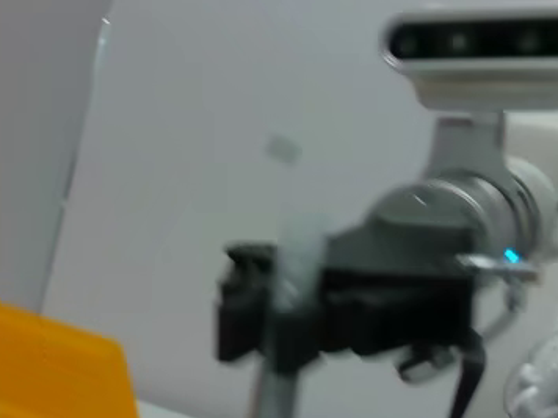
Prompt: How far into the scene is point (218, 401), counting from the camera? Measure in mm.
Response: About 912 millimeters.

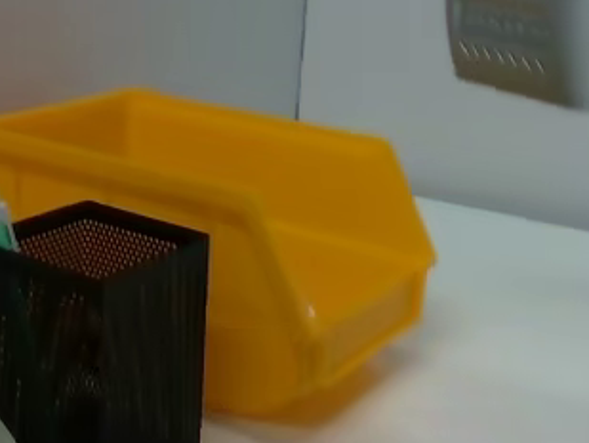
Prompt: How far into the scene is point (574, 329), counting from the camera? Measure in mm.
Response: About 726 millimeters.

